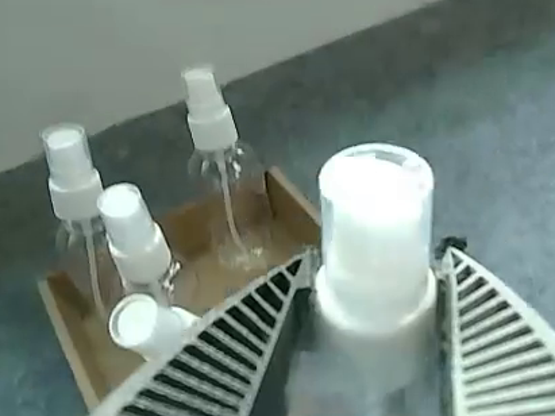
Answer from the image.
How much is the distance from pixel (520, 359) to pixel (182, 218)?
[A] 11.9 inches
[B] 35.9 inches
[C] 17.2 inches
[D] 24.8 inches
A
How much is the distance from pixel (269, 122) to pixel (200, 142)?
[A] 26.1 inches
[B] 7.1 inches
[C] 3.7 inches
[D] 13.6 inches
B
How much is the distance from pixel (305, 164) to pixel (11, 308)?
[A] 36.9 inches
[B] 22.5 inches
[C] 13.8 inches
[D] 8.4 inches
D
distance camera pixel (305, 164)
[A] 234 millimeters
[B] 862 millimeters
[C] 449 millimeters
C
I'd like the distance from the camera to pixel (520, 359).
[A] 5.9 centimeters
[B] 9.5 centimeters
B
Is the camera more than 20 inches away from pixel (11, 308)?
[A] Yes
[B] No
B
